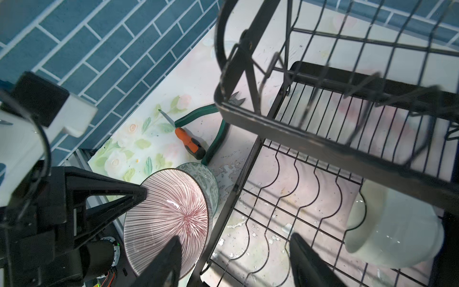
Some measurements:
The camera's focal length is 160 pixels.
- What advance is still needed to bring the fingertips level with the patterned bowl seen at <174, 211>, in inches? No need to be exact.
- Around 4 inches forward.
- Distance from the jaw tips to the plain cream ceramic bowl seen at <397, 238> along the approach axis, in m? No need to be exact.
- About 0.04 metres, forward only.
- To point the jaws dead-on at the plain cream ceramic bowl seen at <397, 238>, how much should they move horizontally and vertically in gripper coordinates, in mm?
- The gripper should go 167 millimetres right and 60 millimetres down.
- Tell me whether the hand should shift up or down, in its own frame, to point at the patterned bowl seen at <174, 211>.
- To aim directly at the patterned bowl seen at <174, 211>, the end effector must shift, in its own frame, down.
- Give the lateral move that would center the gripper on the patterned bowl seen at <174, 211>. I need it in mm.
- Approximately 81 millimetres left.
